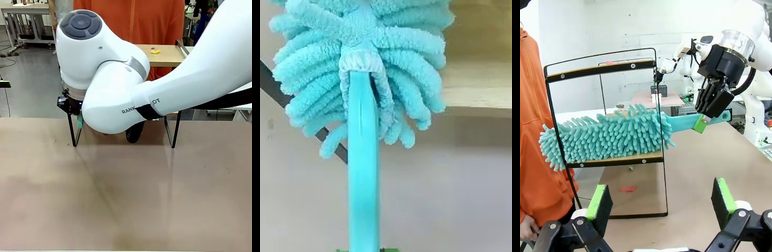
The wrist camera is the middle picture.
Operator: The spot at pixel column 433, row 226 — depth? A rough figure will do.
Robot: About 34cm.
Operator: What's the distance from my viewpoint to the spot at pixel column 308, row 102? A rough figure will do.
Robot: About 13cm.
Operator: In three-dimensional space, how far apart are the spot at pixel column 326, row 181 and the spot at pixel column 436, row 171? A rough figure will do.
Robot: About 10cm.
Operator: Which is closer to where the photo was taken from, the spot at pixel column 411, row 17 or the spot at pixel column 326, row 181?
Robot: The spot at pixel column 411, row 17.
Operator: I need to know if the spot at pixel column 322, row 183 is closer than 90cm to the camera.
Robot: Yes.
